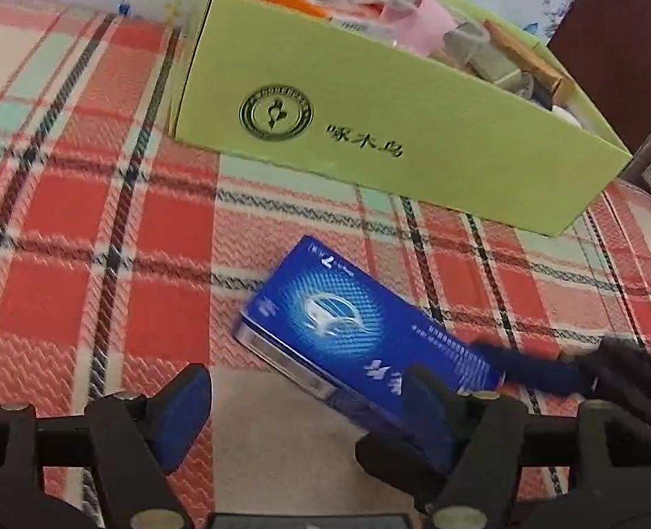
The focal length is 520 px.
Operator: What's the camera's distance to the surface at (x=127, y=279)? Reply in plain English.
Robot: Seen from the camera, the surface at (x=127, y=279) lies at a depth of 19.3 cm.
Operator: Report the depth difference of the surface at (x=432, y=225) with respect to the surface at (x=307, y=250). Reply in plain English.
Robot: In this image, the surface at (x=432, y=225) is behind the surface at (x=307, y=250) by roughly 7.9 cm.
Operator: Measure how far the surface at (x=613, y=94) and the surface at (x=158, y=379) are from each other. Reply in plain English.
Robot: The Euclidean distance from the surface at (x=613, y=94) to the surface at (x=158, y=379) measures 49.9 cm.
